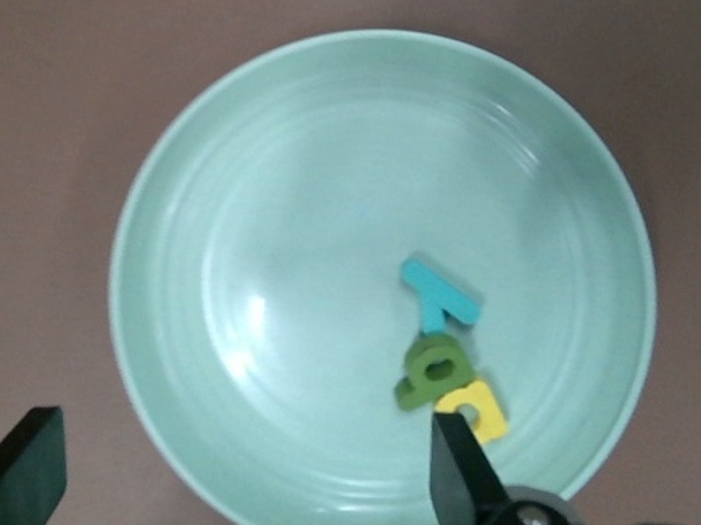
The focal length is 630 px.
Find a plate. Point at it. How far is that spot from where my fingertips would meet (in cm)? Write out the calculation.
Where the fingertips would meet: at (252, 425), depth ≈ 16.4 cm
Plate: at (356, 152), depth ≈ 24.5 cm
Forward = object depth − fingertip depth = 24.5 − 16.4 = 8.1 cm
Right of the fingertips ≈ 3.5 cm
Down from the fingertips ≈ -7.8 cm
Distance = √(forward² + right² + down²) = √(8.1² + 3.5² + (-7.8)²) = 11.8 cm
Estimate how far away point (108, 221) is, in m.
0.265
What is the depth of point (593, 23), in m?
0.237
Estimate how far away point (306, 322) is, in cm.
25.2
